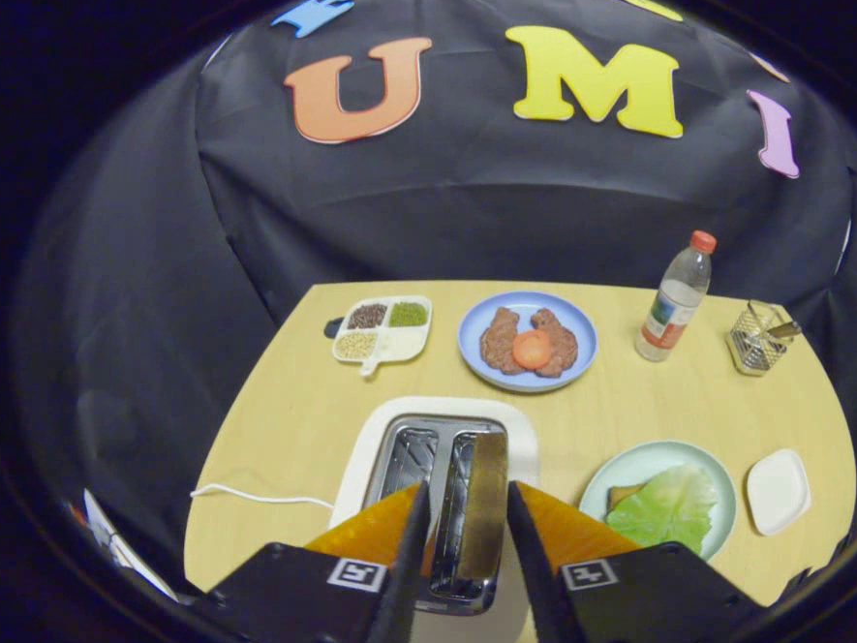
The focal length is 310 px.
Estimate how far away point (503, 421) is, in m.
0.196
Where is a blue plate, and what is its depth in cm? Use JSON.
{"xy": [524, 302], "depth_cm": 52.2}
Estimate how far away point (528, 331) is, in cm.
45.9
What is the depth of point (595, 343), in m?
0.435
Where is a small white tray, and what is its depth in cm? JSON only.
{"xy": [399, 343], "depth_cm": 46.6}
